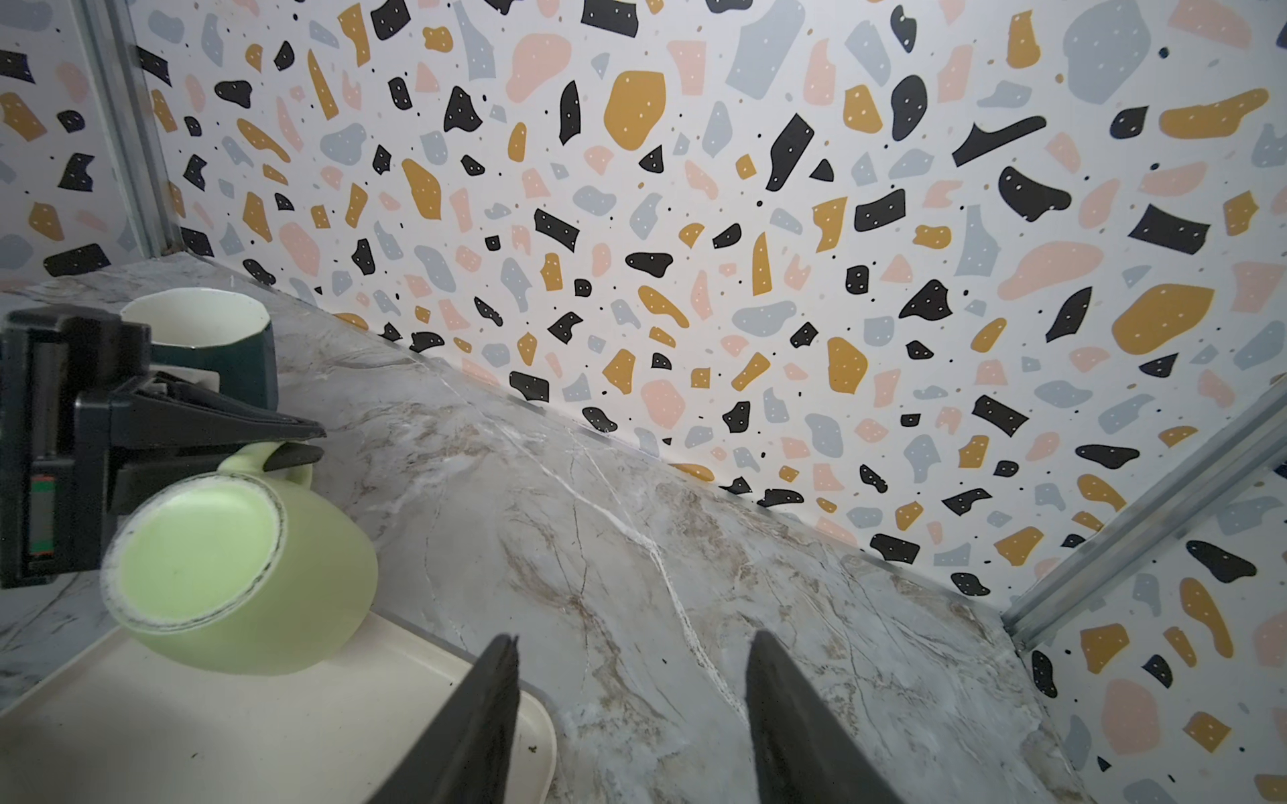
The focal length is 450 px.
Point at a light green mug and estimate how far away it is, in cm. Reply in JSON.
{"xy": [238, 565], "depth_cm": 17.8}
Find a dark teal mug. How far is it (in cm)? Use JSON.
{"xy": [212, 327], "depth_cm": 37.7}
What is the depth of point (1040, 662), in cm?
53.0
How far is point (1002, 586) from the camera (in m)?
0.551
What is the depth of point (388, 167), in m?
0.508
